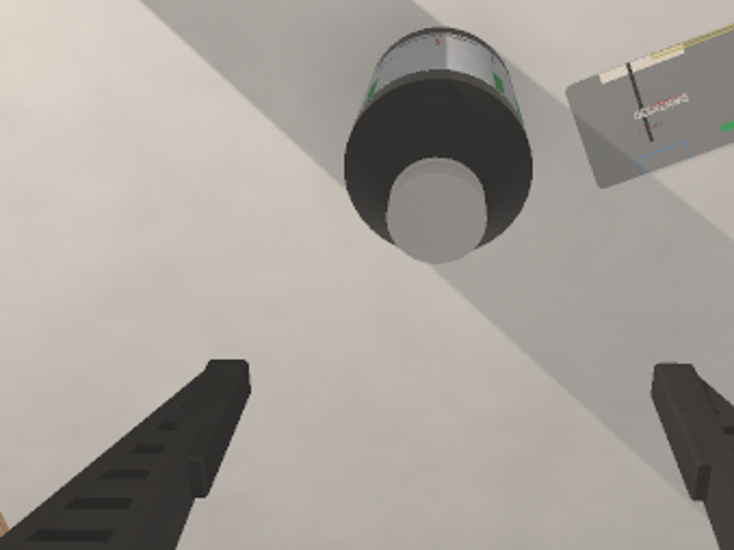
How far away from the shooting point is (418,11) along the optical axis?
33.7 cm

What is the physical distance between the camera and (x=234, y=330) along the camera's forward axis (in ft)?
1.384

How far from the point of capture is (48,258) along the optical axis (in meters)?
0.412

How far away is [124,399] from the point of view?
448mm

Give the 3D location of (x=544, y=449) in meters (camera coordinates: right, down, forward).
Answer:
(0.100, 0.096, 0.441)

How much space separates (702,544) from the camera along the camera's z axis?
46.4 cm

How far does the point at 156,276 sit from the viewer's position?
0.411 meters

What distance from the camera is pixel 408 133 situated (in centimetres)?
25.1

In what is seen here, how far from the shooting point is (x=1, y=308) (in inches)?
16.85

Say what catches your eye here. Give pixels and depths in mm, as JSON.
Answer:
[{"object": "bottle", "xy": [438, 148], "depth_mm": 245}, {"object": "card", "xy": [672, 105], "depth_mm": 343}]
